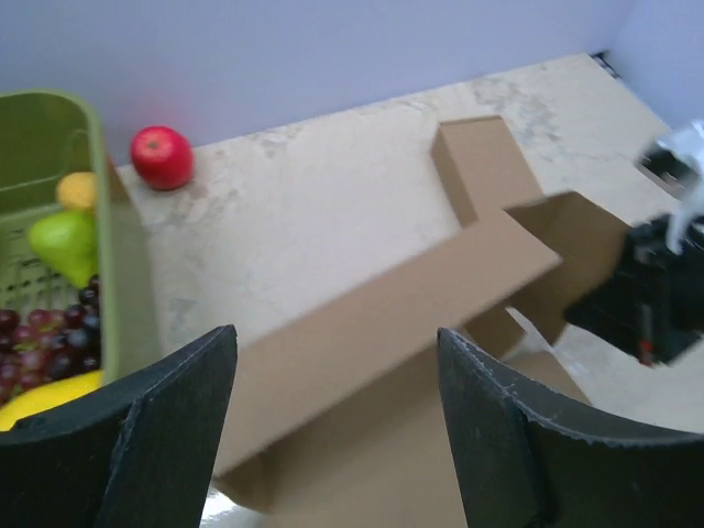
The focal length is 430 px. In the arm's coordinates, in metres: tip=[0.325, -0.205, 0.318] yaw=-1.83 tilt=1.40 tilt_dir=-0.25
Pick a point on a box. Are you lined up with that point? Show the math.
Box: at (336, 437)
Going straight down, the gripper lands at: (348, 463)
Gap right in the image ≈ -0.012 m
Gap up in the image ≈ 0.024 m
Image right, in the arm's axes = (cos(yaw), sin(yaw)) = (cos(-1.83), sin(-1.83)) = (-0.256, -0.967)
Image up, in the arm's axes = (-sin(yaw), cos(yaw)) = (0.967, -0.256)
Move = gap right × image right + gap up × image up = -0.012 × (-0.256, -0.967) + 0.024 × (0.967, -0.256) = (0.026, 0.005) m
Target = tip + move = (0.325, -0.205) + (0.026, 0.005) = (0.351, -0.200) m
Distance to move = √(0.026² + 0.005²) = 0.026 m
Lined up (within 0.02 m)? 0.026 ≥ 0.02, so no
